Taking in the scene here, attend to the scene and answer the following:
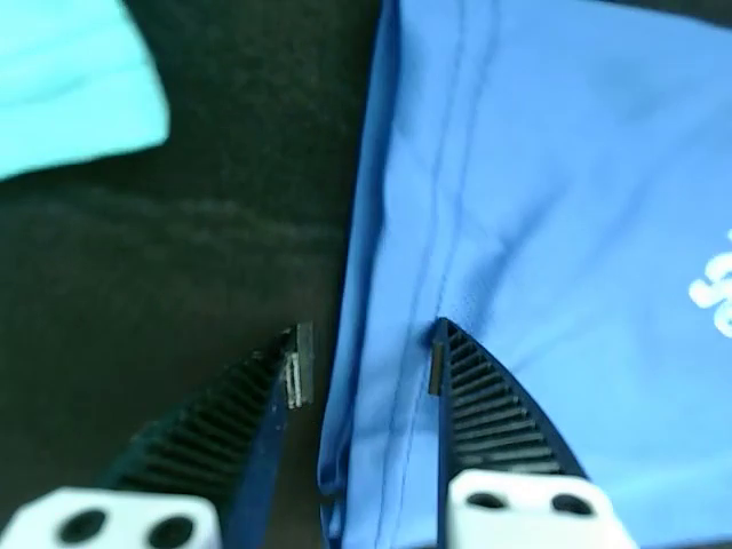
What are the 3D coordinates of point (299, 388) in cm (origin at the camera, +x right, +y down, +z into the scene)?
(-1.2, 2.8, 12.0)

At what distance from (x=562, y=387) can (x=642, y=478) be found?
0.132 ft

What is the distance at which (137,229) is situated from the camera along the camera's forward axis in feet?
0.405

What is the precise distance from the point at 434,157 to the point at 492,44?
0.025 m

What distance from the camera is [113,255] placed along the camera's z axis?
12.6cm

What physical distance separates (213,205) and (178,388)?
0.179 feet

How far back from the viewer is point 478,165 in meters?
0.117

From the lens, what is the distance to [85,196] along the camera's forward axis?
0.392ft

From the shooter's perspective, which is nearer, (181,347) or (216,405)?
(216,405)

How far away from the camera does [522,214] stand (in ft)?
0.400

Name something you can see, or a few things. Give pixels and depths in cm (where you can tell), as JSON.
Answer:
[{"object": "teal shirt", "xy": [69, 81]}, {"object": "blue shirt", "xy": [548, 170], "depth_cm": 12.0}]

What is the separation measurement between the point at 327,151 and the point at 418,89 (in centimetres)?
2.4

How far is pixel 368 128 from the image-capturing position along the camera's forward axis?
0.114 metres

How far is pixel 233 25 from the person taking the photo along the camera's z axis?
0.348ft

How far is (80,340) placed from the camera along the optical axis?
0.448 feet

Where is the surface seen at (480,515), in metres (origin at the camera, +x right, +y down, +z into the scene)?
(0.018, 0.035, 0.073)
